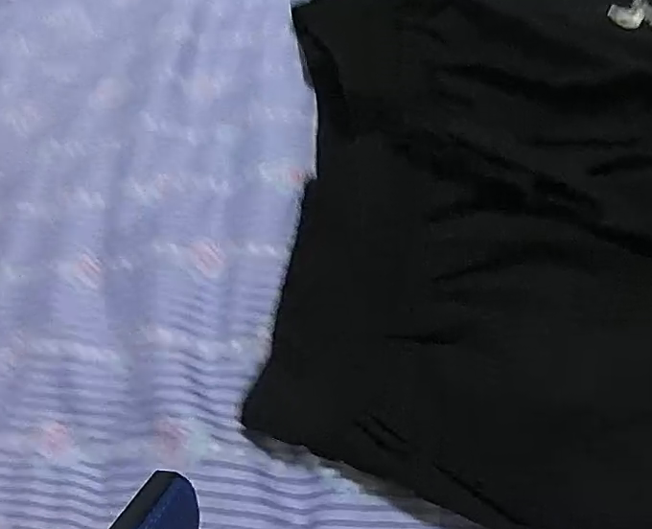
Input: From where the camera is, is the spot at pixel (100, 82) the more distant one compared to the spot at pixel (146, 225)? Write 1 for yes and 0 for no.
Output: 1
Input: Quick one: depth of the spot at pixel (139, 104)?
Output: around 39.4cm
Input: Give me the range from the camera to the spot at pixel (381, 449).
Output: around 21.5cm
